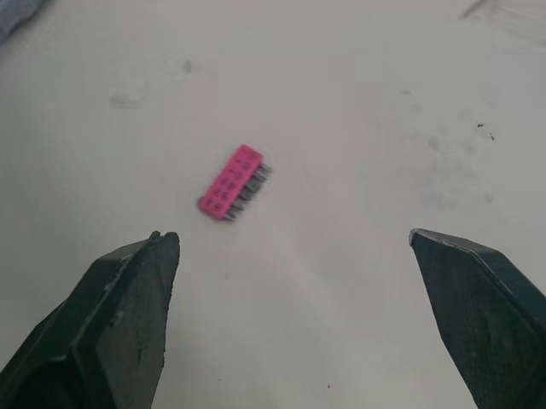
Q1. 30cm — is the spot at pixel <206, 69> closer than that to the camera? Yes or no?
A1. Yes.

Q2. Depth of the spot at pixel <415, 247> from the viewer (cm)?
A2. About 10.0cm from the camera.

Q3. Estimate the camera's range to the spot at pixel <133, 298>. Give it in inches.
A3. It's 2.6in away.

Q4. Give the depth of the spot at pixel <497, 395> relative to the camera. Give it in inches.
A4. 2.5in from the camera.

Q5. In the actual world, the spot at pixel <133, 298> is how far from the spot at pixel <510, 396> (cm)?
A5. roughly 7.4cm

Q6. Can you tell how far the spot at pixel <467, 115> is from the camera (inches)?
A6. About 9.3in.

